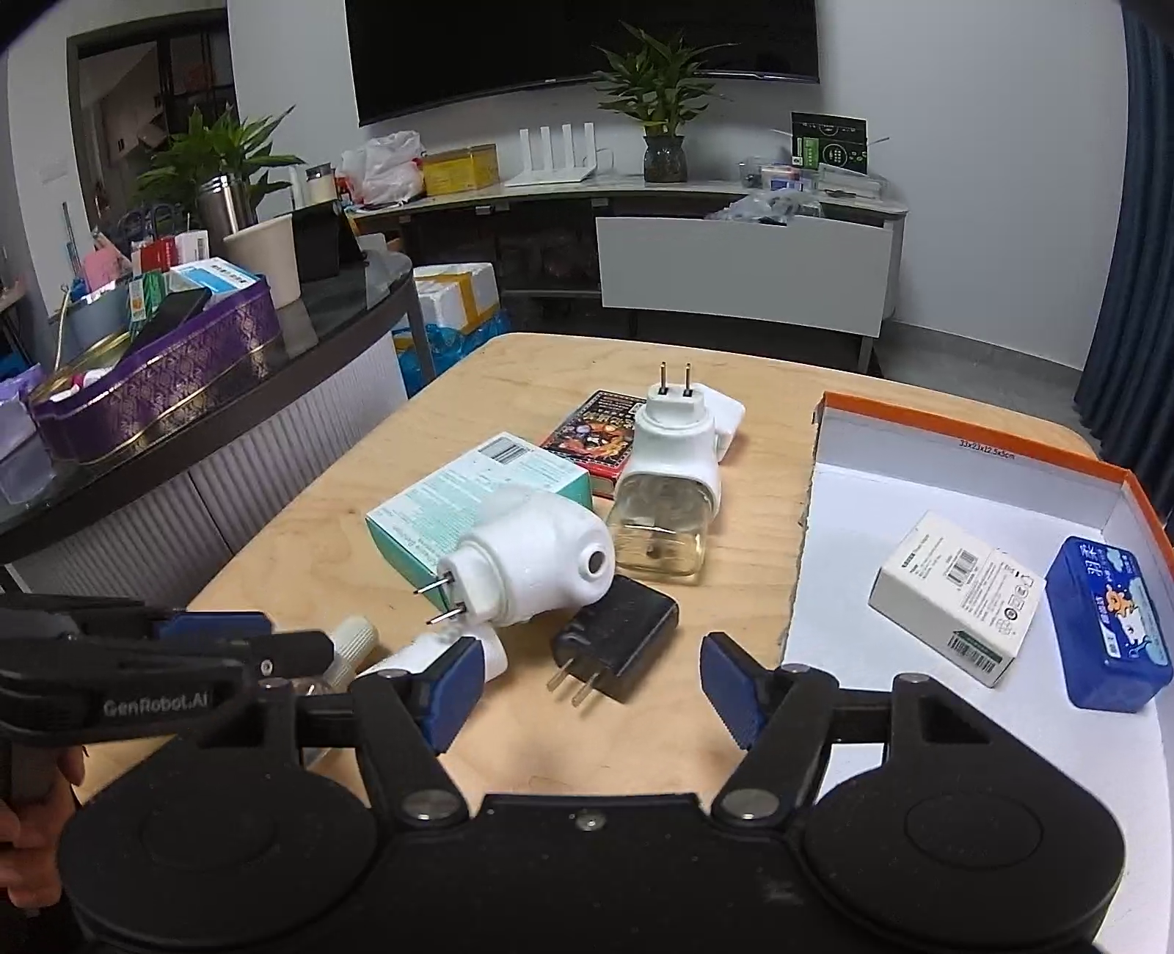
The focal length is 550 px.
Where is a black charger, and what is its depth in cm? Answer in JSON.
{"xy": [609, 643], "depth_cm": 21.1}
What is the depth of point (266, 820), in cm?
4.7
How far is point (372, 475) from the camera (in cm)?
35.5
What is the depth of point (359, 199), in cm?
127.4
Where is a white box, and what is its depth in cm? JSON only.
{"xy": [955, 591], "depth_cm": 20.0}
